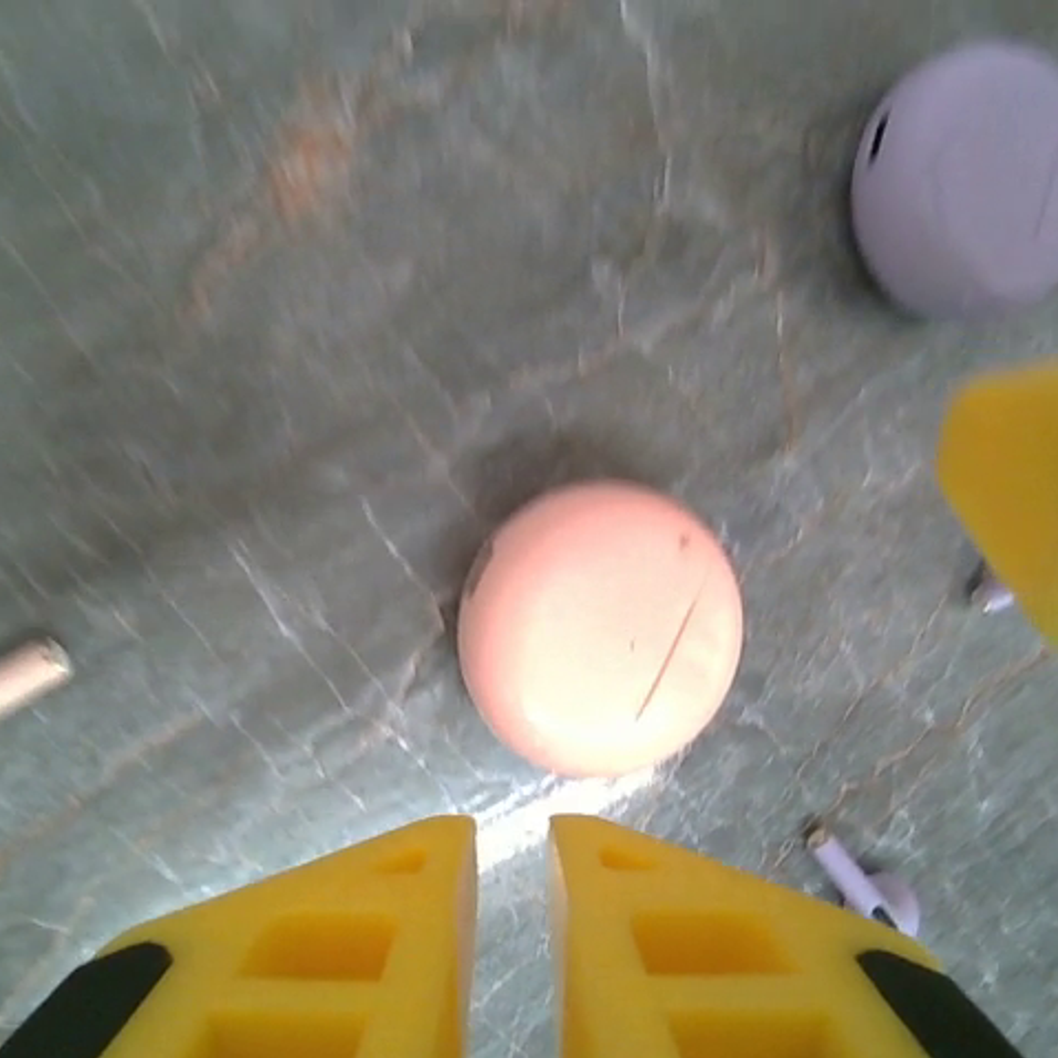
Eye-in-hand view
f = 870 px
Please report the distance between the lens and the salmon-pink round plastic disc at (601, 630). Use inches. 5.4
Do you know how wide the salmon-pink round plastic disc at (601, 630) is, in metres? 0.048
